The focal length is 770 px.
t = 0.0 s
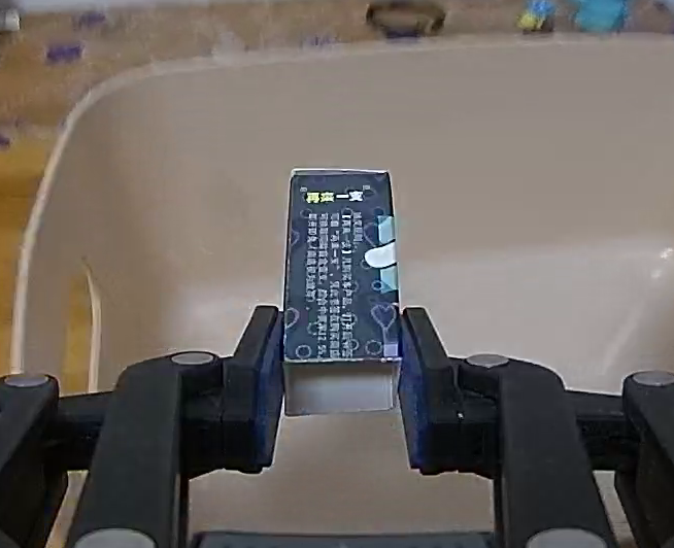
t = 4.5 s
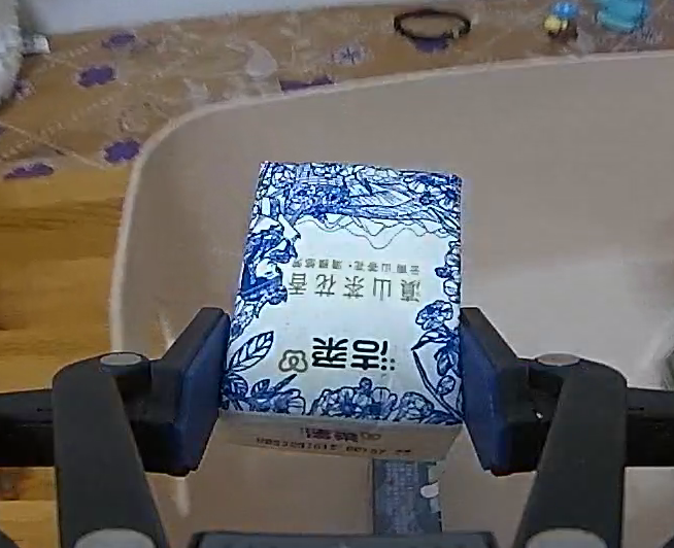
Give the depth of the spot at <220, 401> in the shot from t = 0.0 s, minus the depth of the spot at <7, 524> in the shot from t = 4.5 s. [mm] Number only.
-180
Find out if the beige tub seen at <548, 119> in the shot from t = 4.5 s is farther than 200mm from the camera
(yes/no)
Yes.
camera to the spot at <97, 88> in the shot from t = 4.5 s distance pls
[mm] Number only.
522
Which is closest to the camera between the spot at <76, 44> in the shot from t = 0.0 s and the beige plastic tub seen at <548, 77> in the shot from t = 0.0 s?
beige plastic tub seen at <548, 77> in the shot from t = 0.0 s
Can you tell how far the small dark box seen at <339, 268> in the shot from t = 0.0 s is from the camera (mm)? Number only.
155
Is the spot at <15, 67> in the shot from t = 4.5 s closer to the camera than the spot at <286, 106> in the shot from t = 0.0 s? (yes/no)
No.
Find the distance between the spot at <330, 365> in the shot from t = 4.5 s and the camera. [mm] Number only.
143
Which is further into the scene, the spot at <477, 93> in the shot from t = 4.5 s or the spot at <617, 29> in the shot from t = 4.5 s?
spot at <617, 29> in the shot from t = 4.5 s
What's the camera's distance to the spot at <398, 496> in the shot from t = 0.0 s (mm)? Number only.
278
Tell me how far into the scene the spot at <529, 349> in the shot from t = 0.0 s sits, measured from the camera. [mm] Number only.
333
